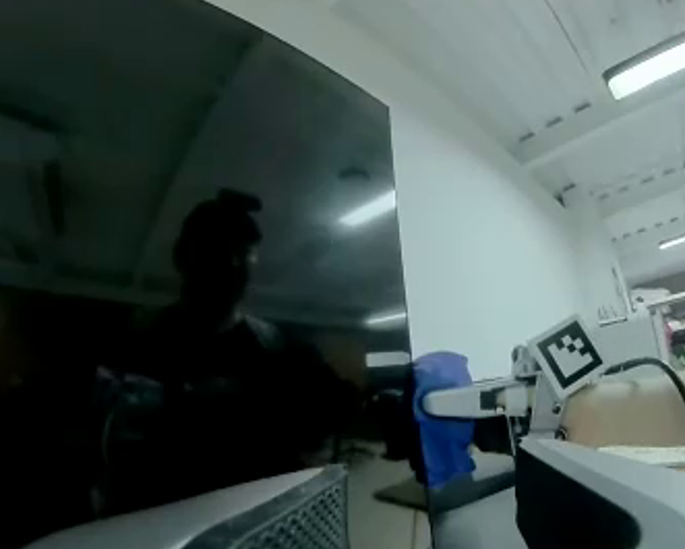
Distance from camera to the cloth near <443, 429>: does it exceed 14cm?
yes
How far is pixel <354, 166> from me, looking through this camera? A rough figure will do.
37cm
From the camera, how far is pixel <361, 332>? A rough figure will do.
31cm
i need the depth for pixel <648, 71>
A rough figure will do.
84cm
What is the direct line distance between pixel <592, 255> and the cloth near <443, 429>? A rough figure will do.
281cm
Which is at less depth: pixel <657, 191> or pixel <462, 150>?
pixel <462, 150>
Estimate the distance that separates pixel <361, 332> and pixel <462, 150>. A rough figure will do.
150cm
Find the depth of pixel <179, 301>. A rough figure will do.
23cm
